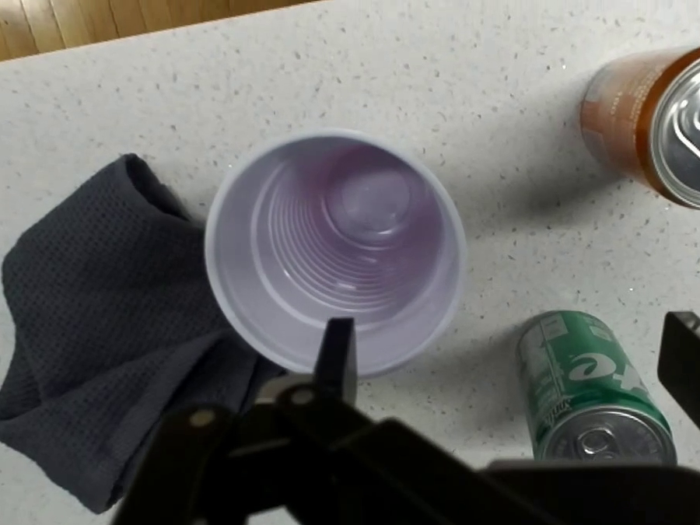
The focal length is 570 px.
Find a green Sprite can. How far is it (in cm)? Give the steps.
Position in the image: (595, 418)
Endpoints: (526, 403), (641, 382)
Size in the image = sqrt((641 - 526)**2 + (403 - 382)**2) = 117 px
Physical size ~ 5.0 cm
Distance = focal length * physical size / size in the image = 570 * 5.0 / 117 = 24.4 cm
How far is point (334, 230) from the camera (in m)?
0.303
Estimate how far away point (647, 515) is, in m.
0.085
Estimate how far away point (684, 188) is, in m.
0.199
